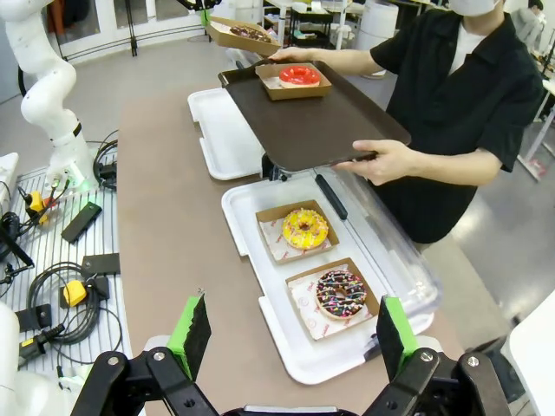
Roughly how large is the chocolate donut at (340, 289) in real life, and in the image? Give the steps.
Real size ≈ 9.1 cm
Edges: (316, 294), (366, 294)
Size in the image = 366 − 316 = 50 px
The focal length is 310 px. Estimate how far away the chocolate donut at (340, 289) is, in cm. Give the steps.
Depth = focal length × real size ÷ size in the image = 310 × 9.1 ÷ 50 = 56.4 cm
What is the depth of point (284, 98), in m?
0.640
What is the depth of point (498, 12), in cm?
41.9
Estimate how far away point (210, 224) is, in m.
0.680
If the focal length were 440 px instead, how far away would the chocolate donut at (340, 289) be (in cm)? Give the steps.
Depth = focal length × real size ÷ size in the image = 440 × 9.1 ÷ 50 = 80.1 cm
